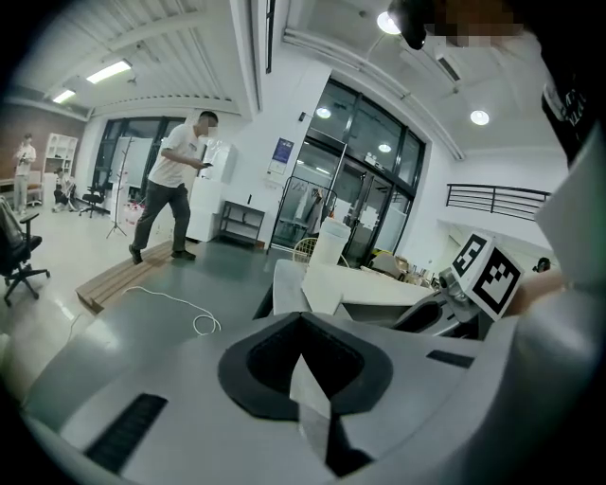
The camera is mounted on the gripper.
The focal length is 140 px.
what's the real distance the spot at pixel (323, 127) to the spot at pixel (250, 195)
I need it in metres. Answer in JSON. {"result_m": 2.22}
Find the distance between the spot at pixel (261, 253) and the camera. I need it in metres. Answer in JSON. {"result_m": 2.54}
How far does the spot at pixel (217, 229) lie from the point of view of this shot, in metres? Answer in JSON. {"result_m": 2.41}
